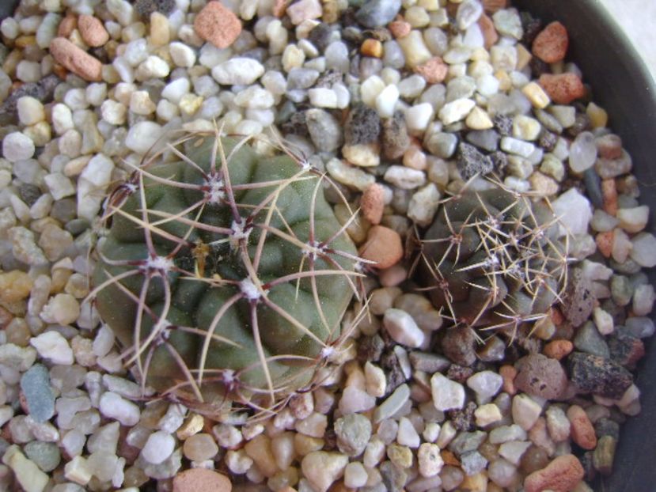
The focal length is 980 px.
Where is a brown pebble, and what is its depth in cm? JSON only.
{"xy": [76, 59], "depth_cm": 15.8}
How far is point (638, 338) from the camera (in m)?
0.157
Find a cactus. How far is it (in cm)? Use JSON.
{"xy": [225, 274], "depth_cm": 12.4}
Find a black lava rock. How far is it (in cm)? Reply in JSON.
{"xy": [598, 375], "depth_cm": 15.2}
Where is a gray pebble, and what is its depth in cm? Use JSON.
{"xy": [38, 393], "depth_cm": 14.4}
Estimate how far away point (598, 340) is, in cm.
15.6
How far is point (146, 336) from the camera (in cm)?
12.4
